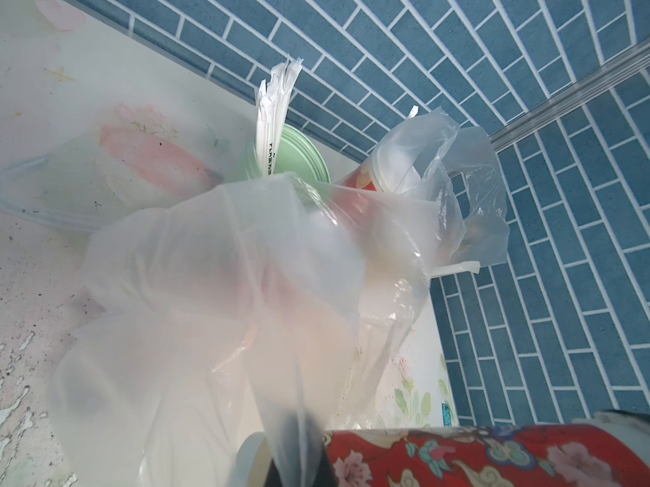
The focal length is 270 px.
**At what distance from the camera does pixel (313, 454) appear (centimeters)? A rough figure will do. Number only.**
7

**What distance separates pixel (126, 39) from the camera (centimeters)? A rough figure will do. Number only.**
39

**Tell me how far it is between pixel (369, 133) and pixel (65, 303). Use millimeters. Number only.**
637

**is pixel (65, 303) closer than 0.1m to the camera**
no

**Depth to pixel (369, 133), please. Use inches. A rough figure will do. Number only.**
27

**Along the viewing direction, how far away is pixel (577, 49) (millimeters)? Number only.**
562

